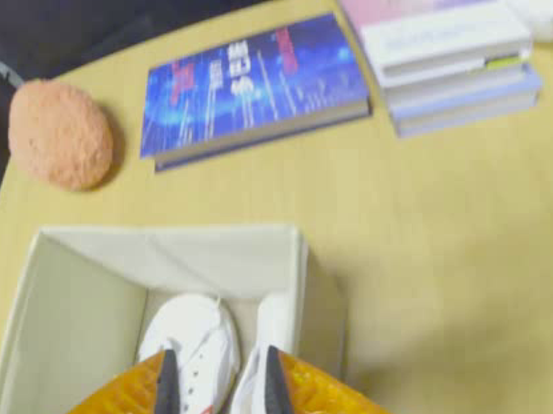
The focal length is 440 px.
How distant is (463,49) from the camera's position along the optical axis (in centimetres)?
34.9

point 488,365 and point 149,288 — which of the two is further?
point 149,288

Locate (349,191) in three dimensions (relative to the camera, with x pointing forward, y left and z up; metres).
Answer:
(0.422, -0.072, 0.018)

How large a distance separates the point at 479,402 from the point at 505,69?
344mm

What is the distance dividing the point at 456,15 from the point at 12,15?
742 mm

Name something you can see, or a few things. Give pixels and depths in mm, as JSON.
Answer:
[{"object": "open beige fabric storage box", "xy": [63, 301], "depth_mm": 310}, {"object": "orange fuzzy ball", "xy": [60, 133], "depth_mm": 471}, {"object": "blue book", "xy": [249, 85], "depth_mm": 479}]

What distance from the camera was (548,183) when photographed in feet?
1.176

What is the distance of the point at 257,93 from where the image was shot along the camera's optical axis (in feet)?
1.534

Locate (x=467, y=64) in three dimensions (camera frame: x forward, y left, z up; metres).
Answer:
(0.364, -0.183, 0.150)

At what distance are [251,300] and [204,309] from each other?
43 mm

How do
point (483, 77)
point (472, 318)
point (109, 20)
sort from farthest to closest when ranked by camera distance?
point (109, 20), point (483, 77), point (472, 318)

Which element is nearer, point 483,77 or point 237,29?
point 483,77

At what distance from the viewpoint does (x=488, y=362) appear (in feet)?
1.017

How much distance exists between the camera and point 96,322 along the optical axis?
0.345 m

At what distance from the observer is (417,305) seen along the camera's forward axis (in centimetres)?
35.0

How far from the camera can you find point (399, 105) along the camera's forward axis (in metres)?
0.405

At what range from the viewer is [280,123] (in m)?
0.448

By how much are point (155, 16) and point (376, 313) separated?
0.684 meters
